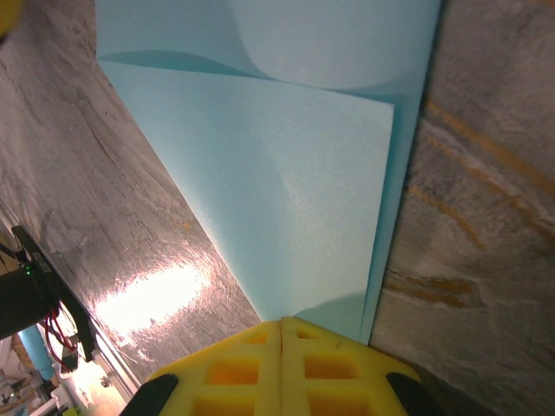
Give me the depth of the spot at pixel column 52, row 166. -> ~21.6cm.
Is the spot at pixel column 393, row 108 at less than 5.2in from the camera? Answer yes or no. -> Yes.
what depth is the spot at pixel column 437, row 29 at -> ~4.6cm.
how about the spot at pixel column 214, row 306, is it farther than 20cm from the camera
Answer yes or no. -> No.
